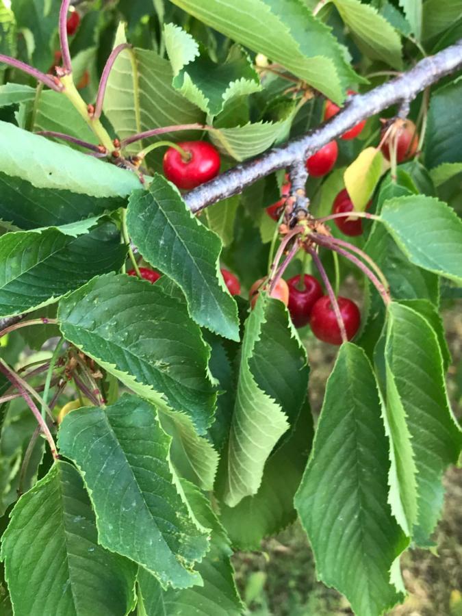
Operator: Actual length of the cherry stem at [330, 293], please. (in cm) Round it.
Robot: 4 centimetres
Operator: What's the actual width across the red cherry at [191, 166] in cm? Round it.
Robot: 2 centimetres
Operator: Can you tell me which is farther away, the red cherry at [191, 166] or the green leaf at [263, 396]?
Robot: The red cherry
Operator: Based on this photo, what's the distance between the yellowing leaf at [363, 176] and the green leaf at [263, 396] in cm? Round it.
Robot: 11 centimetres
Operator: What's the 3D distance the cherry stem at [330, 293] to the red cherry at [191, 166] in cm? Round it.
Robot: 7 centimetres
